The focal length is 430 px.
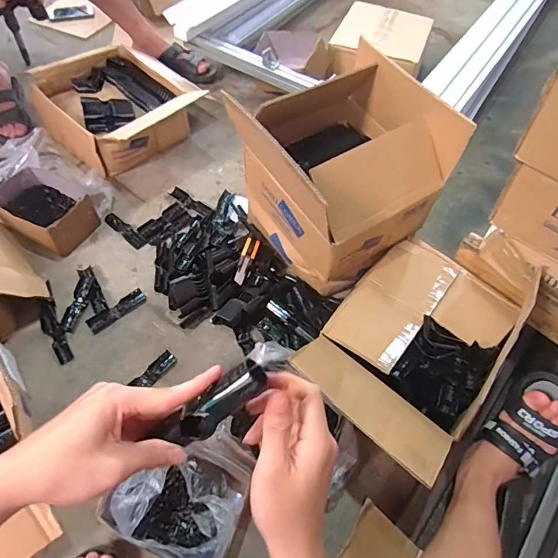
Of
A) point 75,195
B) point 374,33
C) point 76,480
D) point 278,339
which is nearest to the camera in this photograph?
point 76,480

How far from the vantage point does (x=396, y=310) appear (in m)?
0.840

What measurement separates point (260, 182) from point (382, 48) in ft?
2.429

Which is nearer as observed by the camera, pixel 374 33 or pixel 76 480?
pixel 76 480

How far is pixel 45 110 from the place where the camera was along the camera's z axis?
3.778ft

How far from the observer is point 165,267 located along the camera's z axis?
38.47 inches

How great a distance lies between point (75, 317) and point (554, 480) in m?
0.968

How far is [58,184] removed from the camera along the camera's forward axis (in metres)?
1.092

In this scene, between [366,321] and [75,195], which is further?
[75,195]

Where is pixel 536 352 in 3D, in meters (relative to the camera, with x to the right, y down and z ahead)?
(0.515, 0.148, 0.870)

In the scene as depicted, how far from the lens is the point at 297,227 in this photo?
84.3cm

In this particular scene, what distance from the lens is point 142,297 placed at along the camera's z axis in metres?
0.960

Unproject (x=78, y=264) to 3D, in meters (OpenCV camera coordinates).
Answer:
(-0.468, -0.034, 1.016)

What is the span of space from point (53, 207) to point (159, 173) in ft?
0.918

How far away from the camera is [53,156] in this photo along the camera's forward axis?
3.776ft

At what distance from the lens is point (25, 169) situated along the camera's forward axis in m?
1.051

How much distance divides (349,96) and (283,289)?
0.439m

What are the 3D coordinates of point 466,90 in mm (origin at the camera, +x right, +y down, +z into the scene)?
(487, -490, 1130)

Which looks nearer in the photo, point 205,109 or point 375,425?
point 375,425

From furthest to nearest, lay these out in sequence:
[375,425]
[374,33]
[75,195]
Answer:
1. [374,33]
2. [75,195]
3. [375,425]

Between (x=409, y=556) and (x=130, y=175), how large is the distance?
1059 mm

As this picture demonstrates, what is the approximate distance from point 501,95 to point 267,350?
4.058 feet

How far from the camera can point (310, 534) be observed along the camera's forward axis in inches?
13.22
